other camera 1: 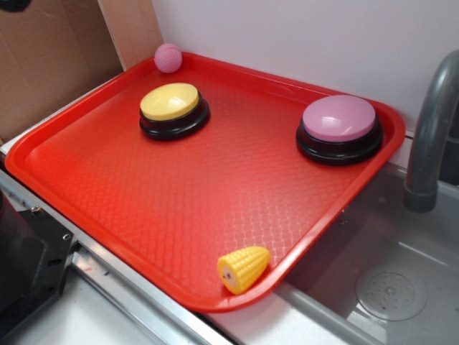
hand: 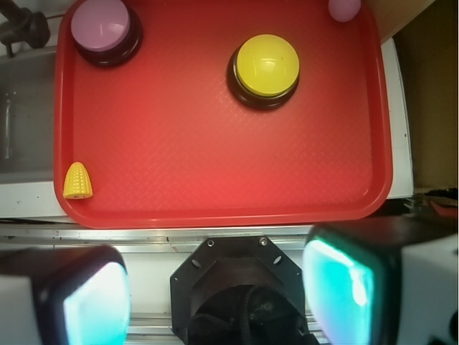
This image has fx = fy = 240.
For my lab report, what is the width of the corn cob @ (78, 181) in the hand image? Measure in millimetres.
32 millimeters
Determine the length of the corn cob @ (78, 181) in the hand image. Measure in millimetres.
49 millimeters
